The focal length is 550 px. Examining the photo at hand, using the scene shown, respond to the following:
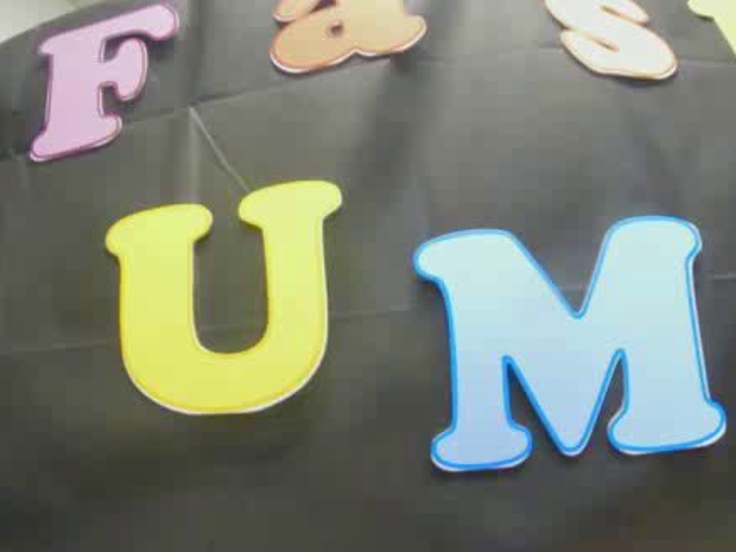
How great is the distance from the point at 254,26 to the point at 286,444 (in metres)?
0.93

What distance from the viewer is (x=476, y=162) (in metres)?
0.83

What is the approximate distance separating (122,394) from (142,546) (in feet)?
0.91

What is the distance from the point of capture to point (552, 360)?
2.285ft

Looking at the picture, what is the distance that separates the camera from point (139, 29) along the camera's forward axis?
105.1cm

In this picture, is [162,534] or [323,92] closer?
[162,534]

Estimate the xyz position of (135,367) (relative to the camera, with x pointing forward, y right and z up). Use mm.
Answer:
(785, -366, -155)

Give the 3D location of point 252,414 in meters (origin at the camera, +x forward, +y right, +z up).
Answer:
(0.734, -0.164, -0.223)

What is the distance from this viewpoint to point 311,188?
862 mm

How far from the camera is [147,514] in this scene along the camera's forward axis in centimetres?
69.1

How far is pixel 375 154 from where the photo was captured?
0.87 m

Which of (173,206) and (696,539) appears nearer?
(696,539)

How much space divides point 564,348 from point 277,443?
0.43 metres

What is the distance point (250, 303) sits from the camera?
814mm

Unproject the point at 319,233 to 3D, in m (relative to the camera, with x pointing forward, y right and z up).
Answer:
(0.829, -0.072, 0.075)

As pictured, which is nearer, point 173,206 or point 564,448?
point 564,448

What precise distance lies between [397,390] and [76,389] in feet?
1.71

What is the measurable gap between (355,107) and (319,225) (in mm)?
263

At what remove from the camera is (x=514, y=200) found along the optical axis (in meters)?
0.80

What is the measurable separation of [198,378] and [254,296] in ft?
0.55

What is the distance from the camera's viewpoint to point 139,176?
910mm
